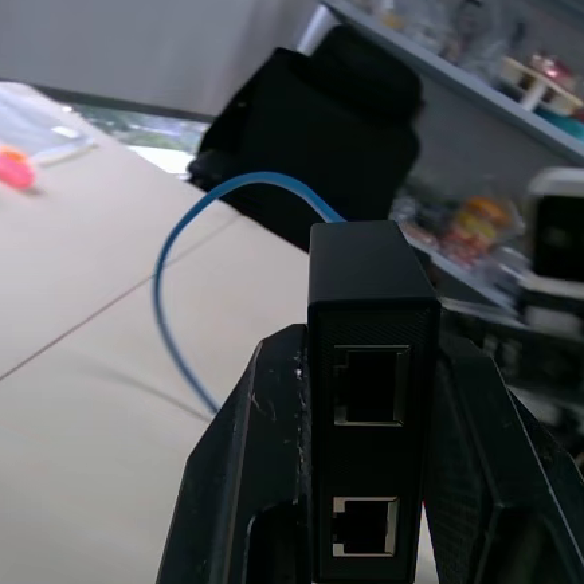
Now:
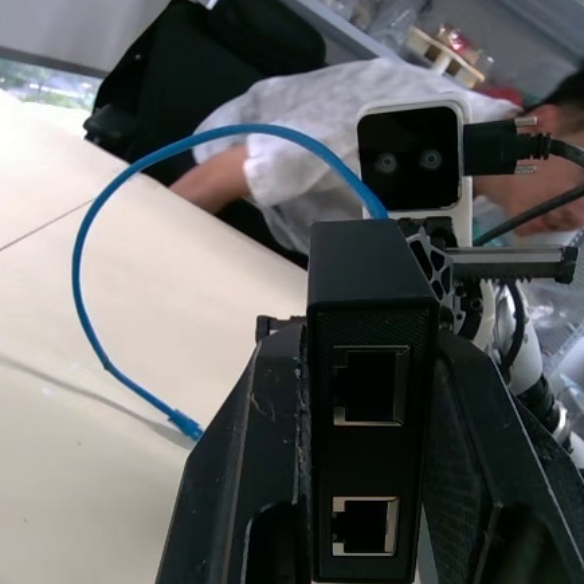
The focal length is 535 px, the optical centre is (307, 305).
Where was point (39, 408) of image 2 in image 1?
[164, 452]
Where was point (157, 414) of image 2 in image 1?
hidden
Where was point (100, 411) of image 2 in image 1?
hidden
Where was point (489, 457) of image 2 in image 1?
on the gripper
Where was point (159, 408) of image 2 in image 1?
hidden
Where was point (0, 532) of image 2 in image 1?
[135, 575]
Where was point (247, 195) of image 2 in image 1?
hidden
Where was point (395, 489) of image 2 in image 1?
on the gripper
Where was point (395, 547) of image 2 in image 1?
on the gripper
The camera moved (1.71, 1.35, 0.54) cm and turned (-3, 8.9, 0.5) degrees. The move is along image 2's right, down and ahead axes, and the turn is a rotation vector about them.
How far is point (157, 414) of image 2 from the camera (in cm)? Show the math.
In image 1: hidden, so can't triangulate
Depth by eye: about 32.8 cm
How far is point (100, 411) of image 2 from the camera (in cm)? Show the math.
In image 1: hidden, so can't triangulate
Depth by eye: about 30.3 cm
